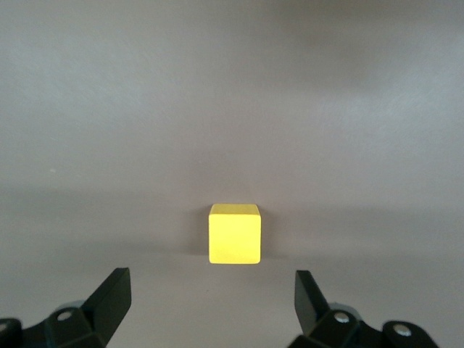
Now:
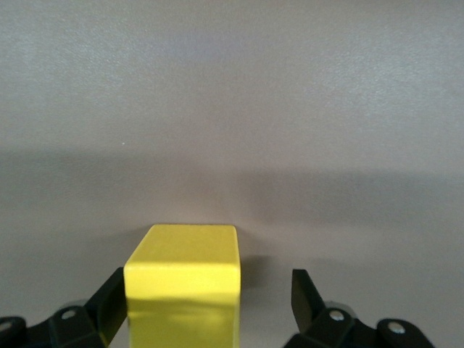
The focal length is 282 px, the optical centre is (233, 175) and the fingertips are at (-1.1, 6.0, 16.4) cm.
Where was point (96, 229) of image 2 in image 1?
[183, 207]
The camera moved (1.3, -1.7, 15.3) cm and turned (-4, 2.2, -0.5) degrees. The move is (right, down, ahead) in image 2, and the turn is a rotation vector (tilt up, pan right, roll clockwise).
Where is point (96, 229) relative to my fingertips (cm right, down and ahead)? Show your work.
In image 1: (183, 207)
Lens distortion: small
Without the rotation = (183, 207) rotated by (4, -2.2, 0.5) degrees = (172, 187)
Parallax in x = 172 - 96 = 76 px
Pixels from centre = 172 - 233 = -61 px
Depth = (focal length * move right - pixels from centre * move ahead) / parallax = (282 * 1.3 - (-61) * 15.3) / 76 = (366.6 - (-933.3)) / 76 = 1299.9 / 76 = 17.1 cm
Right of the camera = (x - centre x) * depth / focal length = (96 - 233) * 17.1 / 282 = -8.3 cm
Down from the camera = (y - centre y) * depth / focal length = (229 - 175) * 17.1 / 282 = 3.3 cm
Offset = (right, down, depth) - fingertips = (-8.3, 3.3, 17.1) - (-1.1, 6.0, 16.4) = (-7.2, -2.7, 0.7) cm
Would closing now pinch that exact spot? no
